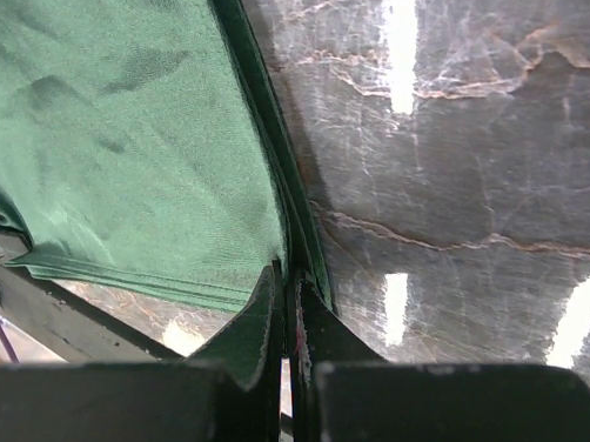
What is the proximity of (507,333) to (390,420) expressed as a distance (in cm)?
10.0

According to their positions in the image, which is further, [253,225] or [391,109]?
[253,225]

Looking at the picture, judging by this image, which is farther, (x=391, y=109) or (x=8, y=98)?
(x=8, y=98)

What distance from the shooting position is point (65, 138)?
185 millimetres

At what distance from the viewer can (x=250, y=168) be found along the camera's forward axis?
0.439 ft

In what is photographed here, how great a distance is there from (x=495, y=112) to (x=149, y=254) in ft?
0.514

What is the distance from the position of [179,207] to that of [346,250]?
0.219 feet

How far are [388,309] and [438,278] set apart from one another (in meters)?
0.024

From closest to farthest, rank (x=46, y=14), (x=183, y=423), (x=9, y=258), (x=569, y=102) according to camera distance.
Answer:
(x=183, y=423)
(x=569, y=102)
(x=46, y=14)
(x=9, y=258)

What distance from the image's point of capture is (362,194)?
11.7 centimetres

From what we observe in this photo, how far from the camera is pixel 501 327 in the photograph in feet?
0.386

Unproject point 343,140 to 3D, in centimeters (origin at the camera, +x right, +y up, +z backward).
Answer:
(1.2, 1.9, -11.0)

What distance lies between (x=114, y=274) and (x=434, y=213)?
179 millimetres

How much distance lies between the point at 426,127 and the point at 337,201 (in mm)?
35

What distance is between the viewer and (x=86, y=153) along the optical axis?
182mm

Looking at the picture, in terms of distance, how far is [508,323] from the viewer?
0.380 feet

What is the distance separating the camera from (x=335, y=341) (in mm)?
87

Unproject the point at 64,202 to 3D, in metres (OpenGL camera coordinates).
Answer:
(-0.110, 0.009, -0.218)

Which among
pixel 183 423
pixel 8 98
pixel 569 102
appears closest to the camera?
pixel 183 423

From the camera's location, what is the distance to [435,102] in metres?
0.092

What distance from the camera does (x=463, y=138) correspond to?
0.093m

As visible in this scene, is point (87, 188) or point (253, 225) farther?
point (87, 188)

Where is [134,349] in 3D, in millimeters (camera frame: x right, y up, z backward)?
(-107, -85, -305)
